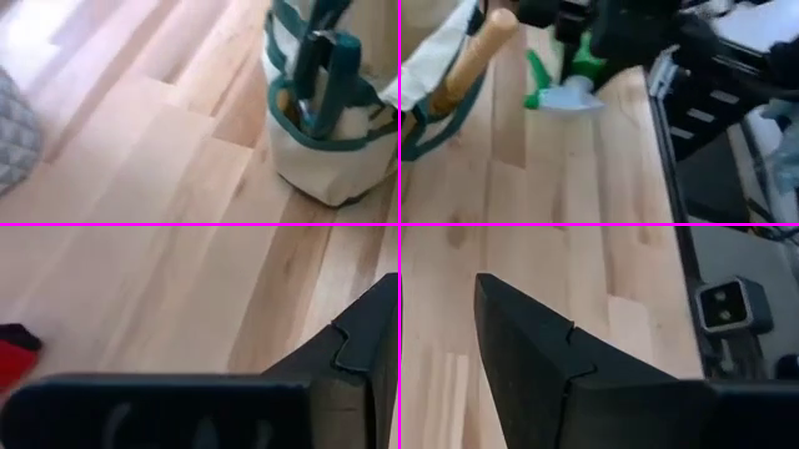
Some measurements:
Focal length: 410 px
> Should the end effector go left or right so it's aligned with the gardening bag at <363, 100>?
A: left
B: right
A: left
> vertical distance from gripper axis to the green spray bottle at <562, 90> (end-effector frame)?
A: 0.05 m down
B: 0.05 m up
B: 0.05 m up
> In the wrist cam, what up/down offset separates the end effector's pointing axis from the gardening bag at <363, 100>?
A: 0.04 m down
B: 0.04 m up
B: 0.04 m up
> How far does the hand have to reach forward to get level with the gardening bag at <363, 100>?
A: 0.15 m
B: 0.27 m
A: 0.15 m
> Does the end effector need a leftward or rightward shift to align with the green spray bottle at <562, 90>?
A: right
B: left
A: right
